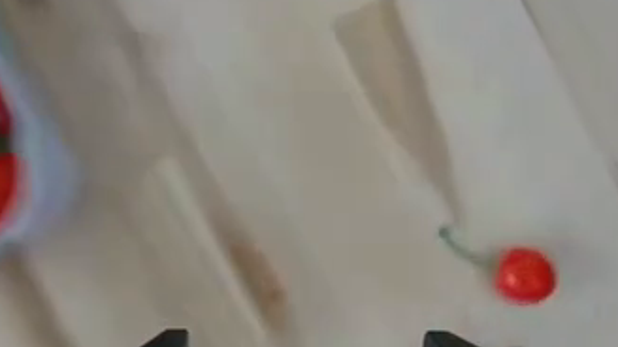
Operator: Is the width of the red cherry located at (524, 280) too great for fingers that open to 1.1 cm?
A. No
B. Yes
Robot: B. Yes
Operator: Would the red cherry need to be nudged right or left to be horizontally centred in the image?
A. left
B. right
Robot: A. left
